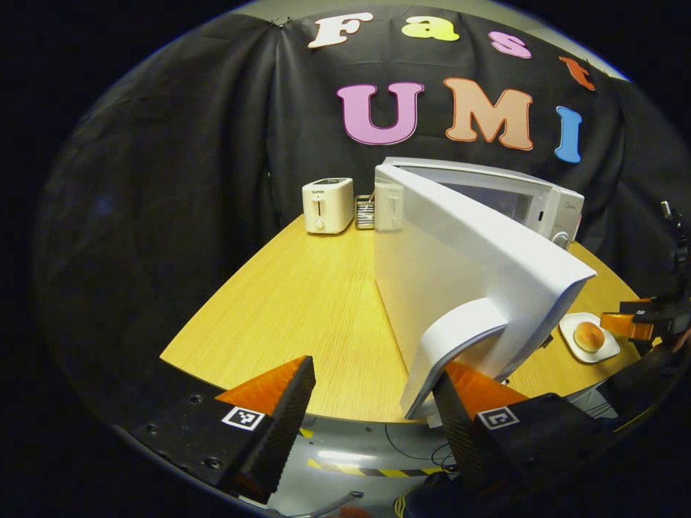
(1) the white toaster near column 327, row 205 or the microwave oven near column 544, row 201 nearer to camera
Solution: The microwave oven
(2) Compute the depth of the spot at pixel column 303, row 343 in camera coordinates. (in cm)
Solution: Approximately 31.2 centimeters
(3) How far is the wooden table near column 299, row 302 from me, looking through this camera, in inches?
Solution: Approximately 15.8 inches
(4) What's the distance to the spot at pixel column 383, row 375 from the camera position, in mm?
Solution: Approximately 254 millimeters
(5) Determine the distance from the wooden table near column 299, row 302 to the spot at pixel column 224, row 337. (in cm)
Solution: Approximately 15.4 centimeters
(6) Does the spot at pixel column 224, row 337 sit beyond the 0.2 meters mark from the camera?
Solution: Yes
